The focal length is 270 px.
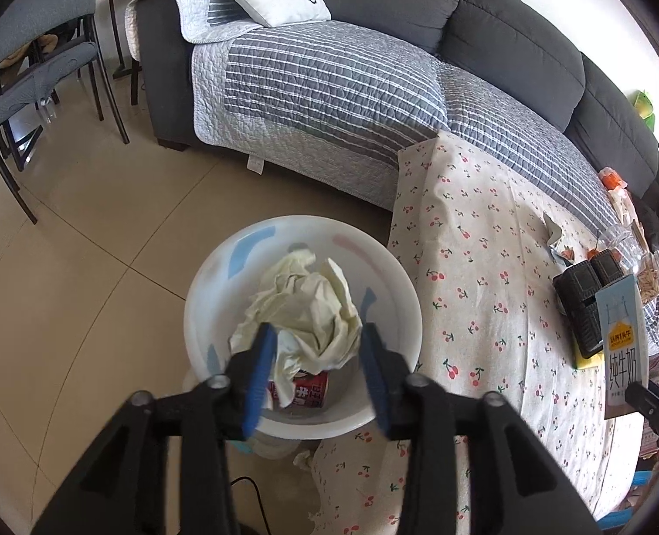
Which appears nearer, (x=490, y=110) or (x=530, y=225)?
(x=530, y=225)

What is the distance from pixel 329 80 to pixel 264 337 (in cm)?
46.0

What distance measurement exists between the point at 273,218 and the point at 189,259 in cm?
38.0

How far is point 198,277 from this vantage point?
193mm

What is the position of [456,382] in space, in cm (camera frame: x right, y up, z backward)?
(10.0, -9.0, -17.9)

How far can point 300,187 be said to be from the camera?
681 millimetres

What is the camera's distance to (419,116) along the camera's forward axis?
0.392 metres

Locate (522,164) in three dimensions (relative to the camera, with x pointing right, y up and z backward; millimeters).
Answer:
(371, 193, -387)

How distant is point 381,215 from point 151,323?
0.598m

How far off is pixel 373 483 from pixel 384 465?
0.018 meters

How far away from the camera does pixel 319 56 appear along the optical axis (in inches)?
14.65

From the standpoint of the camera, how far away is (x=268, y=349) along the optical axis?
0.102 metres

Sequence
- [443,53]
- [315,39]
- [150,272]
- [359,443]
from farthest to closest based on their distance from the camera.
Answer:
[443,53], [150,272], [315,39], [359,443]

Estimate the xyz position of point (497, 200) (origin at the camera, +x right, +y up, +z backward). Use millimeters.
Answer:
(233, 91, -309)

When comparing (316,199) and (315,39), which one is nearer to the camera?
(315,39)

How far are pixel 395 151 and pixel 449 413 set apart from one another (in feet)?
1.578

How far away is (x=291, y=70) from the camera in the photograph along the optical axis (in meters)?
0.392

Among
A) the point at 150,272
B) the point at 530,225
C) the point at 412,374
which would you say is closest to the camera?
the point at 412,374

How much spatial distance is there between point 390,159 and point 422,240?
0.277 meters

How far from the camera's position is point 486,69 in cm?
57.8

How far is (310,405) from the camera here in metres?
0.271

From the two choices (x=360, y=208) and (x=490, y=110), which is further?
(x=360, y=208)

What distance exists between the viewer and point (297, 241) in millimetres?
257
